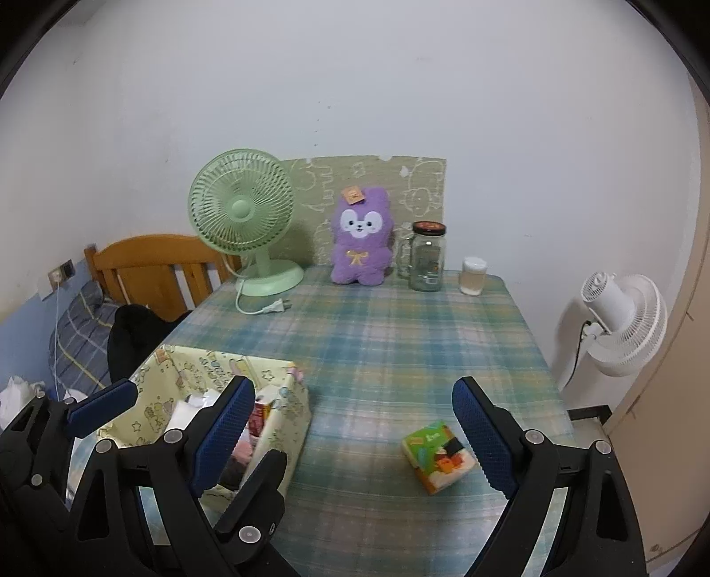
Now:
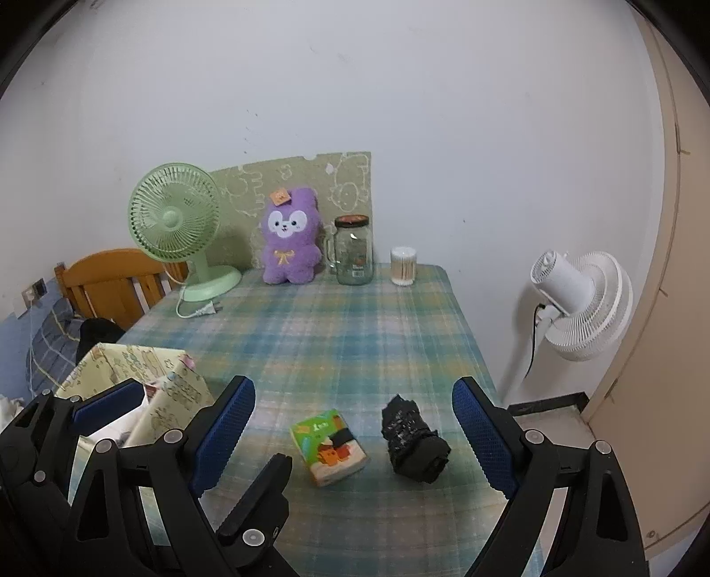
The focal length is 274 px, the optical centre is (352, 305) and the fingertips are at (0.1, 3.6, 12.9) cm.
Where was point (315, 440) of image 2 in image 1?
[430, 451]
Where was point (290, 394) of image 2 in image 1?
[388, 404]
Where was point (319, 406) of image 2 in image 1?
[420, 416]
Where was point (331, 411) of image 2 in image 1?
[439, 421]
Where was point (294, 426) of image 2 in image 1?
[407, 438]
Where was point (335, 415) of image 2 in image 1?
[444, 425]
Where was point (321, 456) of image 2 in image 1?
[438, 465]
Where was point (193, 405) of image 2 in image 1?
[298, 419]
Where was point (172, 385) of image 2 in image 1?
[286, 403]
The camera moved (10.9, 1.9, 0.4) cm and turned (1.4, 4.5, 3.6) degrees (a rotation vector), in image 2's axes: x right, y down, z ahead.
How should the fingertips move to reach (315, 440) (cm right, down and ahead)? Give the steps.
In image 1: (430, 451)
Lens distortion: too large to triangulate
Depth ~ 24.8 cm
Right of the camera ~ -3.7 cm
Down from the camera ~ 13.5 cm
From the fingertips = (right, down, depth) - fingertips = (-3.7, 13.5, 24.8) - (0.1, 3.6, 12.9) = (-3.8, 9.9, 11.9) cm
Between the fingers? no
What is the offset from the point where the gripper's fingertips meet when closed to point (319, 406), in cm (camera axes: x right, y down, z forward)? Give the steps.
In image 1: (420, 416)
Lens distortion: too large to triangulate
Depth ~ 31.8 cm
Right of the camera ~ -4.1 cm
Down from the camera ~ 12.4 cm
From the fingertips = (right, down, depth) - fingertips = (-4.1, 12.4, 31.8) - (0.1, 3.6, 12.9) = (-4.2, 8.8, 18.9) cm
Between the fingers? no
